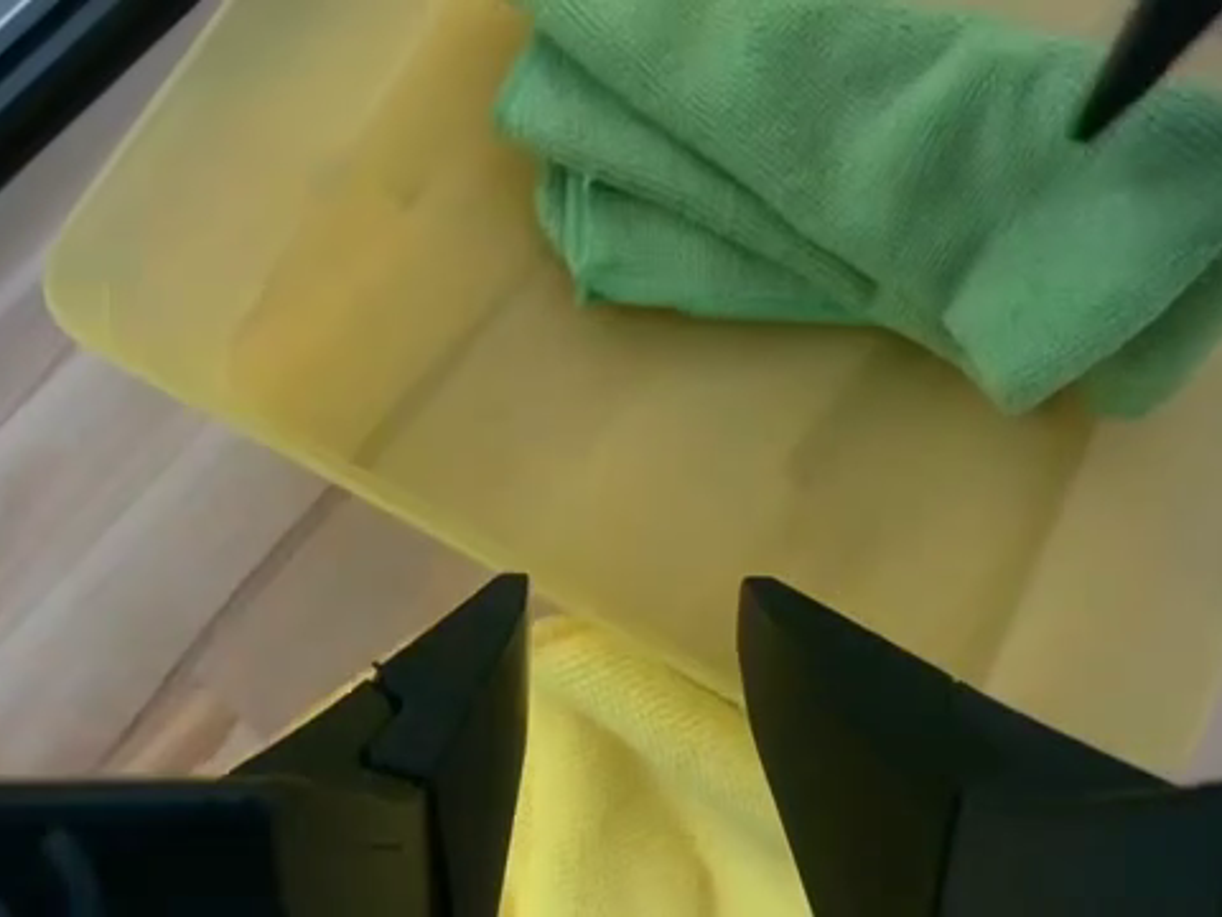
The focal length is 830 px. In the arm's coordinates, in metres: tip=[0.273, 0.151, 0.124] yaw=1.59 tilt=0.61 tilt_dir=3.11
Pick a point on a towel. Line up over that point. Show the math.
Towel: pixel (647, 839)
Going straight down, the gripper lands at: (594, 643)
Error right in the picture ≈ 0.012 m
Error up in the picture ≈ -0.043 m
Picture right, in the arm's axes = (cos(yaw), sin(yaw)) = (cos(1.59), sin(1.59)) = (-0.019, 1.000)
Picture up, in the arm's axes = (-sin(yaw), cos(yaw)) = (-1.000, -0.019)
Move = error right · picture right + error up · picture up = 0.012 · (-0.019, 1.000) + (-0.043) · (-1.000, -0.019) = (0.043, 0.013) m
Goal = tip + move = (0.273, 0.151) + (0.043, 0.013) = (0.316, 0.164) m
Length of the move = √(0.043² + 0.013²) = 0.045 m
Lined up before moving (within 0.02 m)? 0.045 ≥ 0.02, so no
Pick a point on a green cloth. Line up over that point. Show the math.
Green cloth: pixel (818, 166)
Going straight down, the gripper lands at: (594, 643)
Error right in the picture ≈ 0.057 m
Error up in the picture ≈ 0.118 m
Picture right, in the arm's axes = (cos(yaw), sin(yaw)) = (cos(1.59), sin(1.59)) = (-0.019, 1.000)
Picture up, in the arm's axes = (-sin(yaw), cos(yaw)) = (-1.000, -0.019)
Move = error right · picture right + error up · picture up = 0.057 · (-0.019, 1.000) + 0.118 · (-1.000, -0.019) = (-0.119, 0.055) m
Goal = tip + move = (0.273, 0.151) + (-0.119, 0.055) = (0.154, 0.206) m
Length of the move = √((-0.119)² + 0.055²) = 0.131 m
Lined up before moving (within 0.02 m)? 0.131 ≥ 0.02, so no
